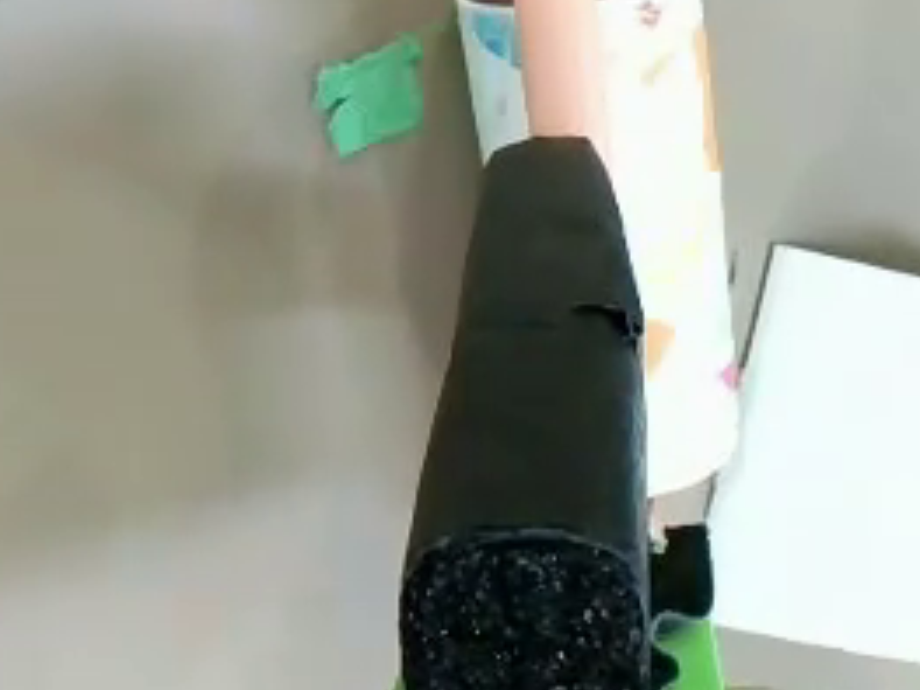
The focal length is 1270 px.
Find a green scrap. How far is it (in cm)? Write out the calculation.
Position in the image: (372, 96)
Edges: (361, 58), (394, 139)
Apparent size = sqrt((394 - 361)^2 + (139 - 58)^2) = 87 px
True size: about 1.7 cm
Distance = focal length * true size / apparent size = 1270 * 1.7 / 87 = 24.8 cm
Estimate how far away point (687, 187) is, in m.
0.212
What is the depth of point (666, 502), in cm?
31.3
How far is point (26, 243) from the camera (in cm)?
19.6
